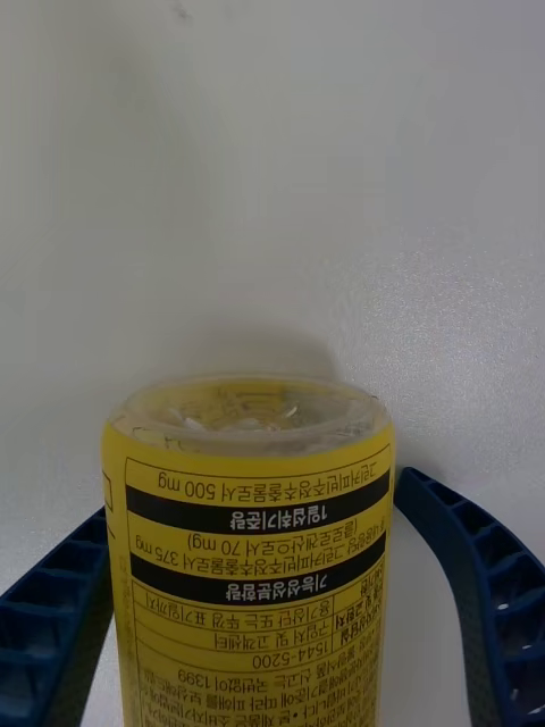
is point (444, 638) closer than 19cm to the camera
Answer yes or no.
Yes
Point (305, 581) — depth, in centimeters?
7.6
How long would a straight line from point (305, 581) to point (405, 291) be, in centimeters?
8.1
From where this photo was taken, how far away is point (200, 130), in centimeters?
12.1
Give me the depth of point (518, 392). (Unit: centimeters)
12.4
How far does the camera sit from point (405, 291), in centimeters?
12.3
